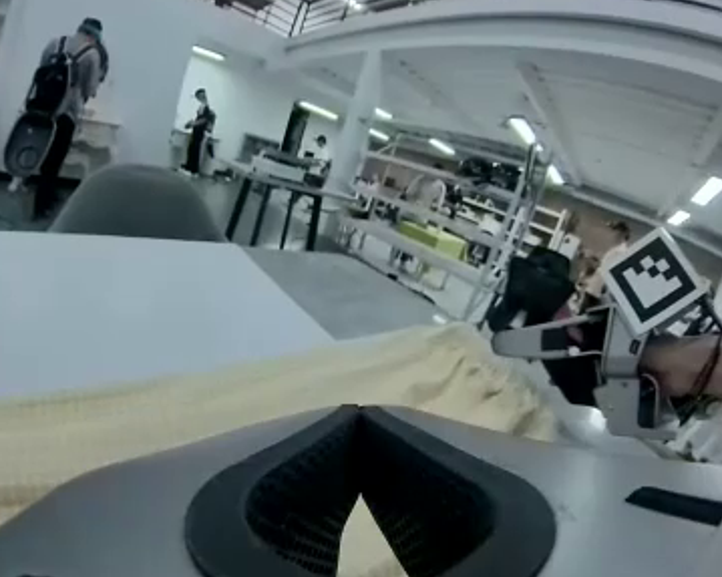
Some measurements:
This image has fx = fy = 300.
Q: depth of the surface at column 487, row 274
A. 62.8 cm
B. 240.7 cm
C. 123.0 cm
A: B. 240.7 cm
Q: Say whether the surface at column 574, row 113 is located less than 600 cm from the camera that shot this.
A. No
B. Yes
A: B. Yes
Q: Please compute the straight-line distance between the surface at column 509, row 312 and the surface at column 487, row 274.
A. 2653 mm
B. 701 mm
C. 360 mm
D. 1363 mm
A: C. 360 mm
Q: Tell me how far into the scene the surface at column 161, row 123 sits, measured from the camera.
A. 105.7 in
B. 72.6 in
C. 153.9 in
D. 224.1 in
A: A. 105.7 in
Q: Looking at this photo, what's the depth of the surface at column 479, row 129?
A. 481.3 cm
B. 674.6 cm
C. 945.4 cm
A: A. 481.3 cm
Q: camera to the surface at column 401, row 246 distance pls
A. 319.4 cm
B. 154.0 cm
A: A. 319.4 cm
